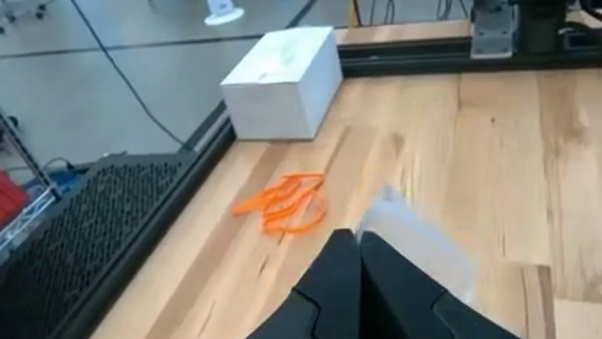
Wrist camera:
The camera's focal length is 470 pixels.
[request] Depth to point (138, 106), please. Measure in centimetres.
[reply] Around 250.7 centimetres
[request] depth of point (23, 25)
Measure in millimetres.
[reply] Around 4486 millimetres
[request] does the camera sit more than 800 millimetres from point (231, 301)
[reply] No
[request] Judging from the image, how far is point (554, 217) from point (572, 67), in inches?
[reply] Around 10.4 inches
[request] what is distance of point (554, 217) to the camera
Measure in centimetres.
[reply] Around 39.0 centimetres
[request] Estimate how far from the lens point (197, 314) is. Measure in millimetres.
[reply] Around 396 millimetres
